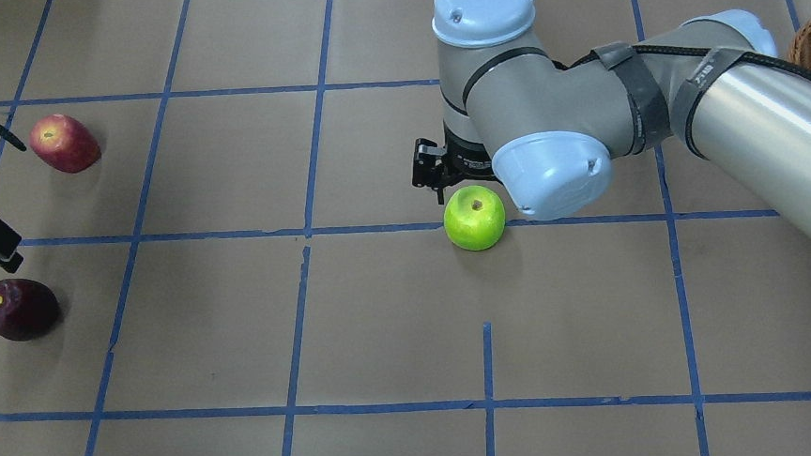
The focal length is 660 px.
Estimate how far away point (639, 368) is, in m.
0.797
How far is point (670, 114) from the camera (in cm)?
46.8
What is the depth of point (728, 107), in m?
0.420
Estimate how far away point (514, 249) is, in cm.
86.7
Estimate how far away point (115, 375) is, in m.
0.828
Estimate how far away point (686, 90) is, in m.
0.450
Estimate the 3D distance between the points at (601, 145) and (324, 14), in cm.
73.7
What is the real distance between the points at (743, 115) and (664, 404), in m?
0.460
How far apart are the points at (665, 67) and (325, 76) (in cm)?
65.5
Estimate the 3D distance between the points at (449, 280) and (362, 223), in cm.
14.7
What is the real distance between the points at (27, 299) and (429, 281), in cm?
49.0
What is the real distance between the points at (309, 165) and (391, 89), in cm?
17.0
